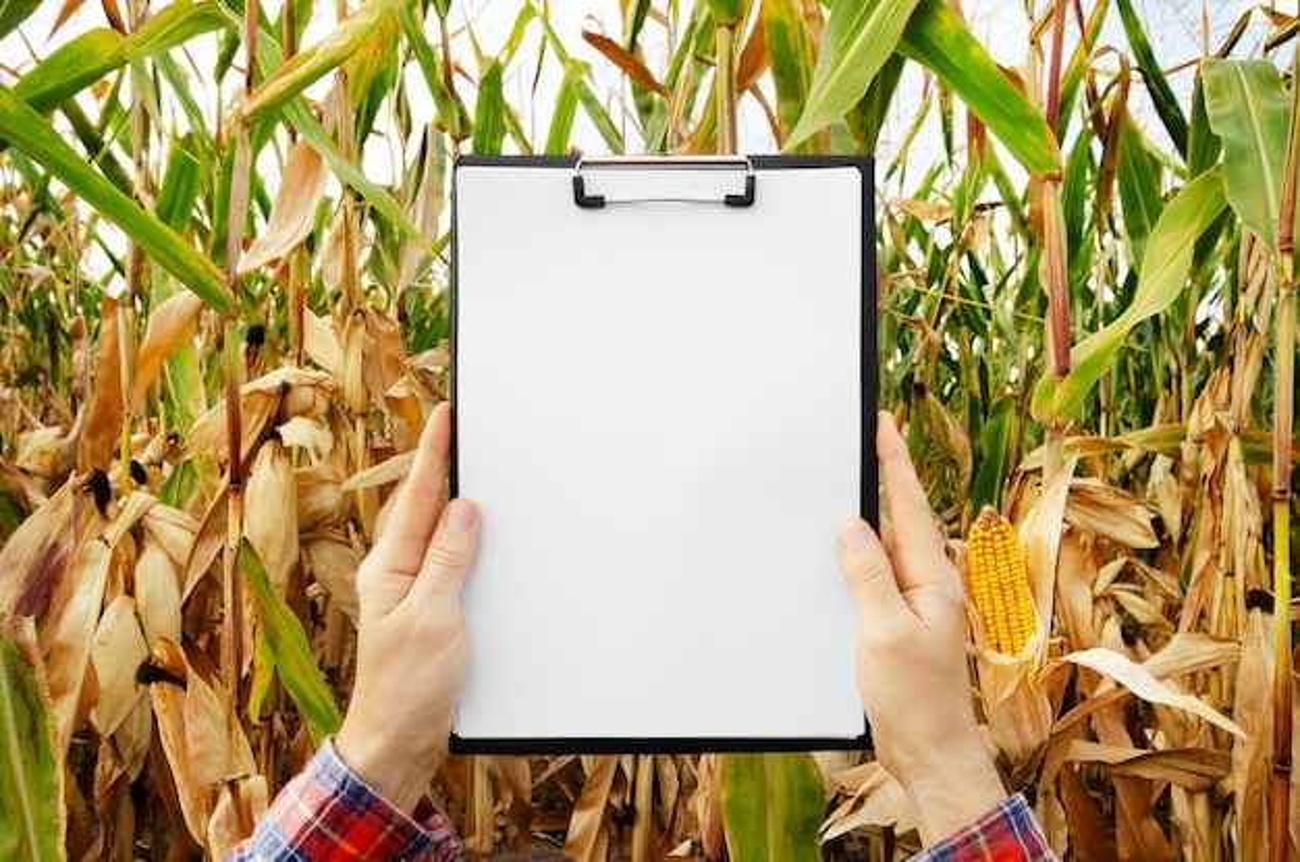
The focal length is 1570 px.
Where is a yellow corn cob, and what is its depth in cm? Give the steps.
Pixel: (999, 582)
Opposite edges: (985, 509), (1014, 655)
Apparent span = √((1014 − 985)² + (655 − 509)²) = 149 px
Actual span ≈ 10.2 cm
Distance from the camera = focal length × actual span / apparent span = 1570 × 10.2 / 149 = 107.5 cm
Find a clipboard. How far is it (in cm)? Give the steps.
Pixel: (663, 447)
Opposite edges: (655, 750), (667, 160)
Apparent span = √((667 − 655)² + (750 − 160)²) = 590 px
Actual span ≈ 32.9 cm
Distance from the camera = focal length × actual span / apparent span = 1570 × 32.9 / 590 = 87.5 cm
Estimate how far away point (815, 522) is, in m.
0.876
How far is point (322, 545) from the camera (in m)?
1.418
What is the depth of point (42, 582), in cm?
107.3
